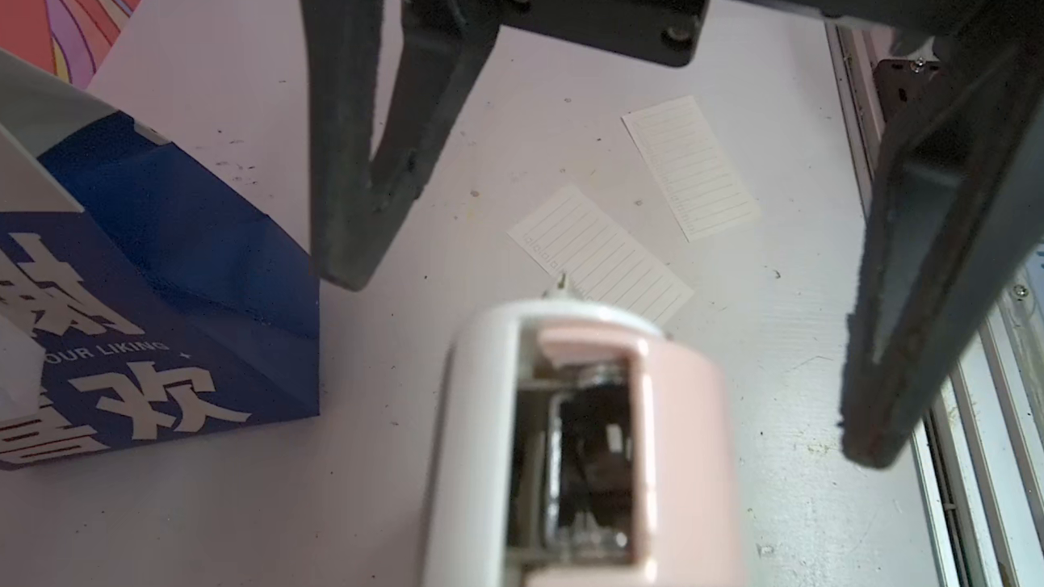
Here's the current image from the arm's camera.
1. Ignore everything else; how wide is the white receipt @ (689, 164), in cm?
From the image, the width of the white receipt @ (689, 164) is estimated at 6.5cm.
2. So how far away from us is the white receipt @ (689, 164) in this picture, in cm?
The distance between the lens and the white receipt @ (689, 164) is 46.5cm.
